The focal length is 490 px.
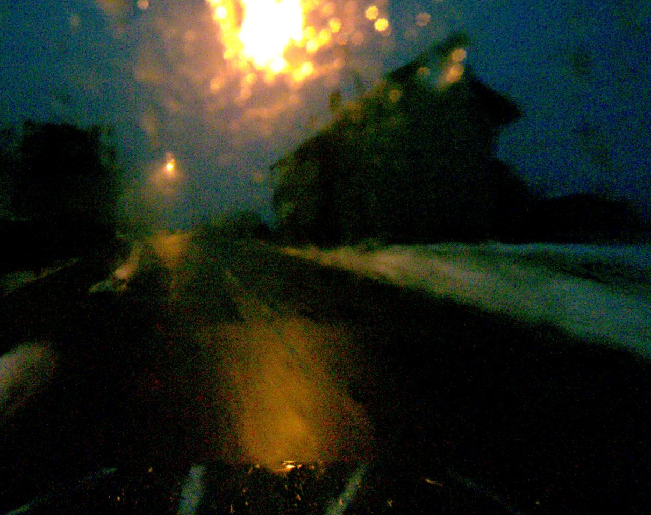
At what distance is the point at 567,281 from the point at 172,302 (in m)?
7.16

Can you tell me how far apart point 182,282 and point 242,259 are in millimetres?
7798

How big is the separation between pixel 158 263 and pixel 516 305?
11689mm

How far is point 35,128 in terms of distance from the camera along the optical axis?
14130 millimetres

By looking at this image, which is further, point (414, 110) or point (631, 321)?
point (414, 110)

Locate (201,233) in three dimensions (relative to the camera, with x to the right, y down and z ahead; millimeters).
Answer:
(-14243, -2560, 53681)

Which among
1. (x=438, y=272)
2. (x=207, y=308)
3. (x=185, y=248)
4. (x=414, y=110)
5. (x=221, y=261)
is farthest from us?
(x=414, y=110)

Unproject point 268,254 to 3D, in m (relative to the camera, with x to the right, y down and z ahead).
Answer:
(-2.76, -0.10, 22.26)

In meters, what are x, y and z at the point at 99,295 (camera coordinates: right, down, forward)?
(-4.60, 0.81, 9.23)

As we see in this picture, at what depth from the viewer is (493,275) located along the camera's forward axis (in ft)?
37.2

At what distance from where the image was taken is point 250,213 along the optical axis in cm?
5730

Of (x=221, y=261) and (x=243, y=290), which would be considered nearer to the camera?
(x=243, y=290)

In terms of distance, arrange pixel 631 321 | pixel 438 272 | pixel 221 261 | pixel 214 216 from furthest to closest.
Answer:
pixel 214 216, pixel 221 261, pixel 438 272, pixel 631 321

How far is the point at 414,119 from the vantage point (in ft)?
97.7

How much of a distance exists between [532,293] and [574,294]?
584mm

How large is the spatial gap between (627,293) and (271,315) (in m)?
5.41

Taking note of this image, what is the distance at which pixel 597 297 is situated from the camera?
29.4ft

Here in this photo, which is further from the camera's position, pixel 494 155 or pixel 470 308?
pixel 494 155

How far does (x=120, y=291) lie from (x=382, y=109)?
22.8 m

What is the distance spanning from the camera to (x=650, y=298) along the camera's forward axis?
28.1ft

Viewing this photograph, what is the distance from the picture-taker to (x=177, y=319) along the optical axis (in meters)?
7.70

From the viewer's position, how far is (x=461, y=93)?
30.5m

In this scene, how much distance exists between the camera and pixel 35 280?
10175mm
